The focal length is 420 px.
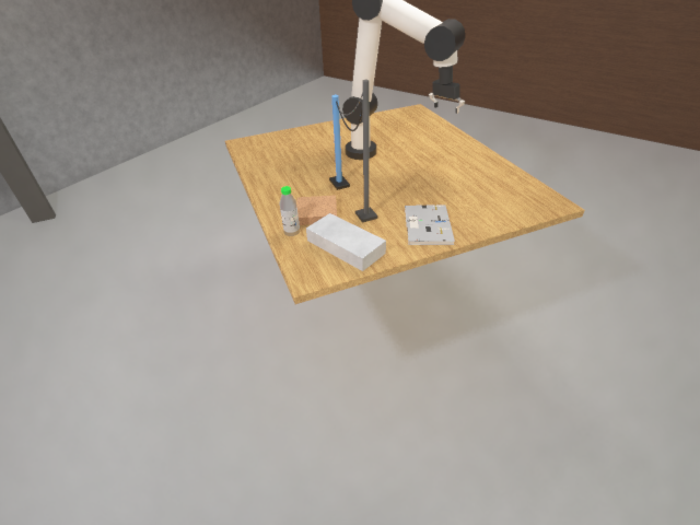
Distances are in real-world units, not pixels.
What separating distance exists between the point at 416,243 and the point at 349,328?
3.362 ft

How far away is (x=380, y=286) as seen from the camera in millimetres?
2454

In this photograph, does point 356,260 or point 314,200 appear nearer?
point 356,260

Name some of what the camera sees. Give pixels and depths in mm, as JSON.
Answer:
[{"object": "book", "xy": [428, 225], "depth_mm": 1348}, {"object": "box", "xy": [315, 208], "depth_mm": 1414}, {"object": "bottle", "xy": [289, 212], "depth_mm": 1294}]

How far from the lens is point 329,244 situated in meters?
1.25

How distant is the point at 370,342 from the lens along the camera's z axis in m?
2.14

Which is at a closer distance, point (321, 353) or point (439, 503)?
point (439, 503)

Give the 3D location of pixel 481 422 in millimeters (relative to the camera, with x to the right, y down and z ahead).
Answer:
(559, 679, 1795)

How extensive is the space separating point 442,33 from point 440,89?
0.19 meters

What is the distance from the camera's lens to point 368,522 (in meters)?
1.52

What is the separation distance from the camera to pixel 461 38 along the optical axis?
134.3 cm

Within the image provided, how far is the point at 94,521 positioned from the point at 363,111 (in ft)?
5.64

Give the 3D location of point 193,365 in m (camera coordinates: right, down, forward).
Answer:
(-0.765, 0.504, 2.064)

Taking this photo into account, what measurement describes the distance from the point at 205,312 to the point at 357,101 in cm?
141.9

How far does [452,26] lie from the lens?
4.299 feet

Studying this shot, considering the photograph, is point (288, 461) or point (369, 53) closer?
point (369, 53)

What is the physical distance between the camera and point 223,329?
2.23m

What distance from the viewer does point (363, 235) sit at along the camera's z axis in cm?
126.0
